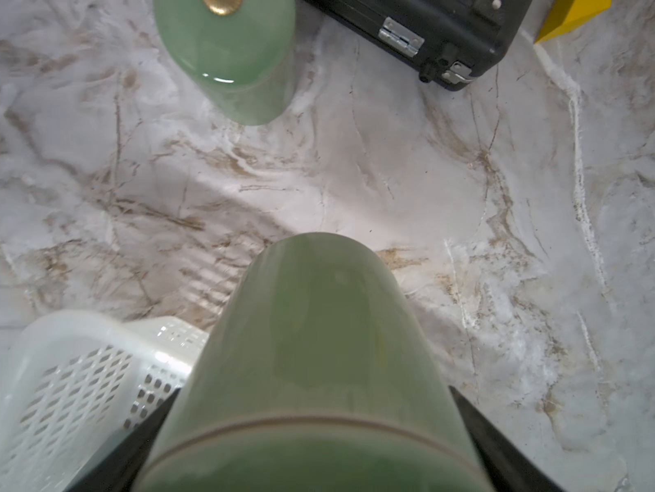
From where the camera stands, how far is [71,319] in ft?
0.47

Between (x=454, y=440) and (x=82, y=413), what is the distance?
0.897 feet

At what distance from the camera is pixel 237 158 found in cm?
24.0

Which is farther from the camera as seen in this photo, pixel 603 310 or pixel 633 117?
pixel 603 310

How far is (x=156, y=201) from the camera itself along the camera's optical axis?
0.24 metres

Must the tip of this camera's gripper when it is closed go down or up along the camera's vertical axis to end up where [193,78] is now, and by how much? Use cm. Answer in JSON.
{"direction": "up", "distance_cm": 14.2}

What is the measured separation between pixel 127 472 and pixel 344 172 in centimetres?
22.8

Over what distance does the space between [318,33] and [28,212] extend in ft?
0.95

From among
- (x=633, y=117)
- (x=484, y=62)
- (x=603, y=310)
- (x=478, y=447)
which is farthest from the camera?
(x=603, y=310)

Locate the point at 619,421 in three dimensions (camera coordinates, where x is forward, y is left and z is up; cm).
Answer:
(31.4, -31.7, -17.8)

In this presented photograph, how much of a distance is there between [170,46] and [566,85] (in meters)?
0.33

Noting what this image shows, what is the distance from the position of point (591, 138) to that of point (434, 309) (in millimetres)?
211

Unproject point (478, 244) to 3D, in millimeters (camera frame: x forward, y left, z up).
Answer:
(273, -145, 1)

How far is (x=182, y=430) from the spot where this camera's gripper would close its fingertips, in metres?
0.05

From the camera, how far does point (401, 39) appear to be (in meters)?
0.21

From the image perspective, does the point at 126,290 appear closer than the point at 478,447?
No

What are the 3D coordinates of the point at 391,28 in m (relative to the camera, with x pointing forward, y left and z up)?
(0.208, -0.048, 0.152)

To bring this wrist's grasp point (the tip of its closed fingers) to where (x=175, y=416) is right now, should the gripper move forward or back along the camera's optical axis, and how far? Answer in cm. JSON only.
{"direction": "back", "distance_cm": 3.5}

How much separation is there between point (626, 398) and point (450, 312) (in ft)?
0.73

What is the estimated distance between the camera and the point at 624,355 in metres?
0.30

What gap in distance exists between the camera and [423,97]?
9.86 inches

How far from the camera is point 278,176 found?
9.68 inches

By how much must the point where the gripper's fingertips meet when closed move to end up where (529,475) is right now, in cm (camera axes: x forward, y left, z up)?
(-3.4, -4.7, 0.4)

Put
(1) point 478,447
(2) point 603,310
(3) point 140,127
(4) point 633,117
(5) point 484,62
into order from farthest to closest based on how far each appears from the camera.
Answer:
1. (2) point 603,310
2. (4) point 633,117
3. (3) point 140,127
4. (5) point 484,62
5. (1) point 478,447

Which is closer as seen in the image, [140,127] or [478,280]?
[140,127]

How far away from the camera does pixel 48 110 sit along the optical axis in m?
0.22

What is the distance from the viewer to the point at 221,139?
0.24 meters
